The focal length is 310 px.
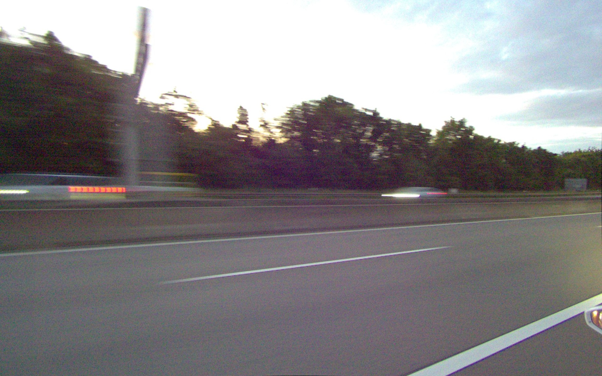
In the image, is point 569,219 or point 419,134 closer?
point 569,219

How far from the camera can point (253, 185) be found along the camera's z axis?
125 feet

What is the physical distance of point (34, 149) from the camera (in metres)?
29.7

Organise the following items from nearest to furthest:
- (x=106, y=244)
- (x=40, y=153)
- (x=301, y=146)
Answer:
(x=106, y=244), (x=40, y=153), (x=301, y=146)

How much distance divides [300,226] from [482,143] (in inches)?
2475

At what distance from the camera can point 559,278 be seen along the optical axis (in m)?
5.41

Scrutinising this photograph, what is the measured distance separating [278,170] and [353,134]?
44.7 feet

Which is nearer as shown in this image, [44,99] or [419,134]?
[44,99]

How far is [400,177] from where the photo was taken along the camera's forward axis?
5145 cm

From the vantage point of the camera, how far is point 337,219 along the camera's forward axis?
11592 mm

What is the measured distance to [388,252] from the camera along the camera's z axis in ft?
24.2

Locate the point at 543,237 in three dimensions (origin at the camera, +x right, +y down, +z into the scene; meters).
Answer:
(8.02, 1.51, 10.29)

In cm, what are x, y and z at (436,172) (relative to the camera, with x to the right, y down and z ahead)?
(2559, -332, 5927)

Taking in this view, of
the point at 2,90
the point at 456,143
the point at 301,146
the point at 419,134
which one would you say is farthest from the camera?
the point at 456,143

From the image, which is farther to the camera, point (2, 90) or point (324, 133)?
point (324, 133)

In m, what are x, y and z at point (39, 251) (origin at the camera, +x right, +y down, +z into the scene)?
(-5.76, 1.29, 6.73)

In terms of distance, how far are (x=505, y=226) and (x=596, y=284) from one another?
8960 mm

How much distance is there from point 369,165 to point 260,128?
1778 centimetres

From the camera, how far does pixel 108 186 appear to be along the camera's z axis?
18.9 m

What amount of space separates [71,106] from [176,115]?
9826mm

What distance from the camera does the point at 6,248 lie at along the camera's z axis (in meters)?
6.80

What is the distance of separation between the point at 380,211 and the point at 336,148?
32001 millimetres

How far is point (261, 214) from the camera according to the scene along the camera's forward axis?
1008cm
